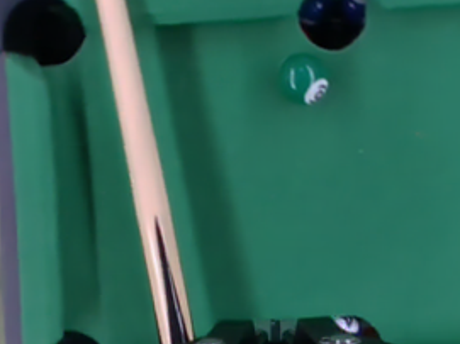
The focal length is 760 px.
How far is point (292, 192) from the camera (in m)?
0.400
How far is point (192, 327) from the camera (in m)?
0.376
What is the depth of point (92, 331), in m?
0.404
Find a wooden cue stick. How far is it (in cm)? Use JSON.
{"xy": [129, 92], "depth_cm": 36.9}
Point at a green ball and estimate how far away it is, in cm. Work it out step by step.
Pixel: (302, 77)
Edges: (304, 55), (304, 104)
Span in pixels = 104 - 55 = 49 px
Physical span: about 2.4 cm
Distance = focal length * physical span / span in pixels = 760 * 2.4 / 49 = 37.2 cm
